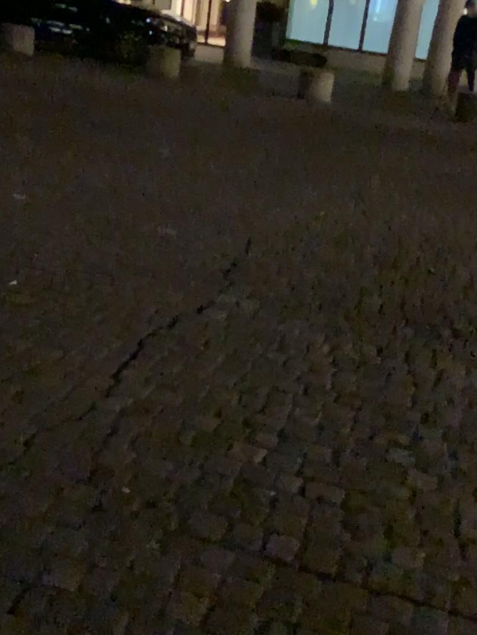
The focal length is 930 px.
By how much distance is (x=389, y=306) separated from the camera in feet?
13.2

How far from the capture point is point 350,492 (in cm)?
245

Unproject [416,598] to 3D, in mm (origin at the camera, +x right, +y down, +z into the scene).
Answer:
(390, 615, 2046)

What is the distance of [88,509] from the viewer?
2194 mm

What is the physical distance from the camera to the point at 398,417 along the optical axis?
294cm

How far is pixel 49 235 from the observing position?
4.30 meters

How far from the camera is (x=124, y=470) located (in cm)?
239

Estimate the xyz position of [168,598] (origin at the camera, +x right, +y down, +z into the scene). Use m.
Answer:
(-0.14, 0.57, 1.92)

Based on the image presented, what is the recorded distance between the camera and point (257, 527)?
2228 millimetres

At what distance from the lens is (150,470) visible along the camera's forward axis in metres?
2.41

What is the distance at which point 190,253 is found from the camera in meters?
4.36

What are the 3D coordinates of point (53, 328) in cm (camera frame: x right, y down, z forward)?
(-63, 4, 323)
